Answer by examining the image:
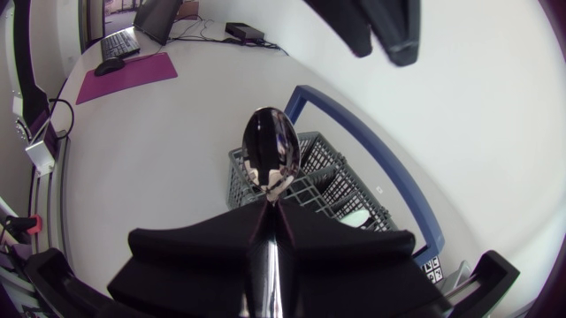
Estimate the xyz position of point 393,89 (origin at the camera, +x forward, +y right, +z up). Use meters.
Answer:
(0.574, 0.402, 0.201)

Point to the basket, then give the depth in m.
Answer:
(318, 172), 0.262 m

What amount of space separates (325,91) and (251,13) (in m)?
0.761

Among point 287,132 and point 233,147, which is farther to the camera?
point 233,147

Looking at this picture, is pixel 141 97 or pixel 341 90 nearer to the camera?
pixel 141 97

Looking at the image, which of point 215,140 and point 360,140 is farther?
point 215,140

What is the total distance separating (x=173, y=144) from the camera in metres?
0.366

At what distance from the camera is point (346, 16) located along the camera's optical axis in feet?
0.315

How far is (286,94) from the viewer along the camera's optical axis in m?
0.609

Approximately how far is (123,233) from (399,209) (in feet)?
1.807

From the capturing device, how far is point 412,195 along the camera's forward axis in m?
0.120

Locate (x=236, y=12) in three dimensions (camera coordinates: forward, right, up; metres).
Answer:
(1.135, -0.263, 0.938)

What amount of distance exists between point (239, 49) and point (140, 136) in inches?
25.24

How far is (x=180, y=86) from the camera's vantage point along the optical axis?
20.13 inches

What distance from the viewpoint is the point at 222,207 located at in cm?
30.7

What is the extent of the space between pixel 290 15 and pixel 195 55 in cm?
48.9

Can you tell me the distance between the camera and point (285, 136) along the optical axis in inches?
3.75

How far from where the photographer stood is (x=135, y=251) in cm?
3.9

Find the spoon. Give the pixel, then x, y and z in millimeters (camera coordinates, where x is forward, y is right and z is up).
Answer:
(271, 155), at (96, -1, -3)
